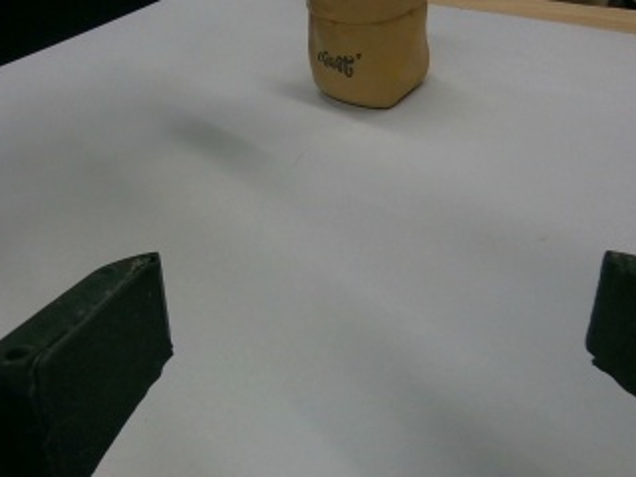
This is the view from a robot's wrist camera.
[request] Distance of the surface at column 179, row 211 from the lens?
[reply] About 0.258 meters.
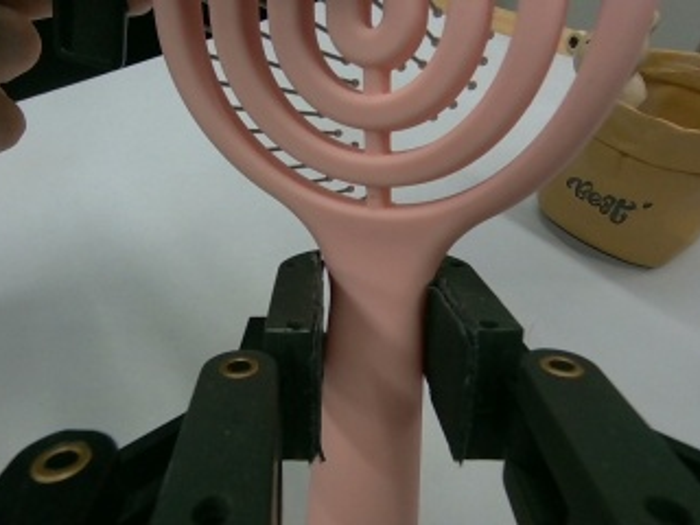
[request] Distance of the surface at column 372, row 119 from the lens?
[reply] About 0.077 meters.
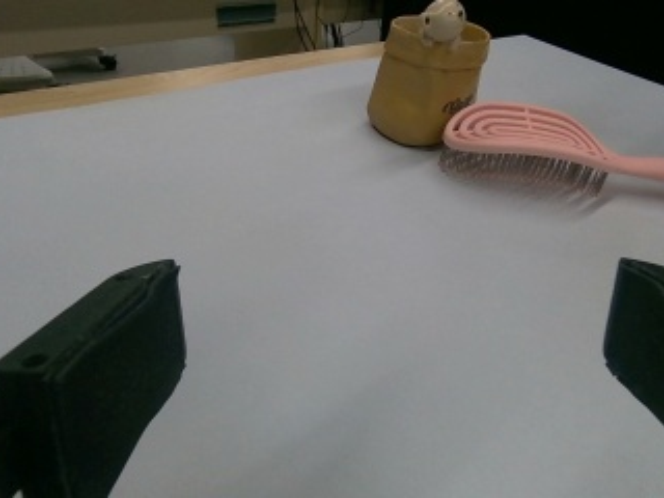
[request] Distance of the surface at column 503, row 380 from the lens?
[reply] About 0.190 meters.
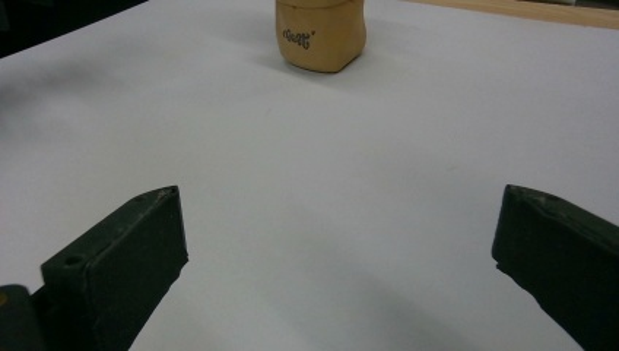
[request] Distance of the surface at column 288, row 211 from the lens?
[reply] About 0.189 meters.
